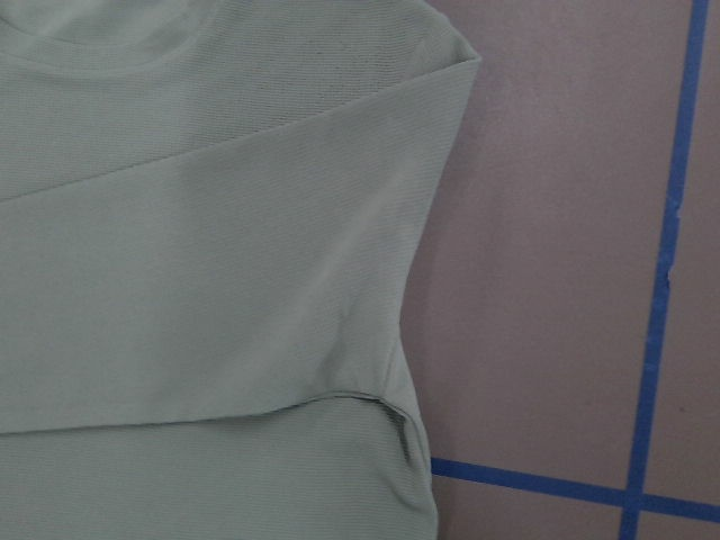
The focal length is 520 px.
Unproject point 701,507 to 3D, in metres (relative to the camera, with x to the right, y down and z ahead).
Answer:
(0.200, 0.141, 0.304)

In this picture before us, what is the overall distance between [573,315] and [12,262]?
1.151ft

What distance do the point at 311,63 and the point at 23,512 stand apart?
0.33m

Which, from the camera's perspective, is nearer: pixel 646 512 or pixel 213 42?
pixel 646 512

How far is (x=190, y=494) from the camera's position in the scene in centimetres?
31.2

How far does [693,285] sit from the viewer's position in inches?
12.34

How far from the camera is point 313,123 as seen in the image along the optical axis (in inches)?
13.04

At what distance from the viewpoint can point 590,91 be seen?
1.070ft

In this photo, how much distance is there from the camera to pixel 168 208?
1.077 feet

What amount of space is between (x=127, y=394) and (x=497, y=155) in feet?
0.89

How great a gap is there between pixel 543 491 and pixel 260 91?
302mm

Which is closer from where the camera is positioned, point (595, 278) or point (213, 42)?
point (595, 278)

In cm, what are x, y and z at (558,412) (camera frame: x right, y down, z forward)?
(11.8, 8.6, 31.1)

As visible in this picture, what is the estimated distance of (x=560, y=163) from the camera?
0.32 metres

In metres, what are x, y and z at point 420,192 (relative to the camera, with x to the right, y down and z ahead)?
(0.037, -0.047, 0.325)

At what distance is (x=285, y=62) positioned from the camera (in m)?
0.34

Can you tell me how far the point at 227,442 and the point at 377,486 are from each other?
9.4 centimetres

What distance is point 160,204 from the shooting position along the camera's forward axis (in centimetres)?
32.9

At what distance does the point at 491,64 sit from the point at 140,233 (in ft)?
0.81

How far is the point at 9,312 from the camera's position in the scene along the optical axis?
32.6 cm
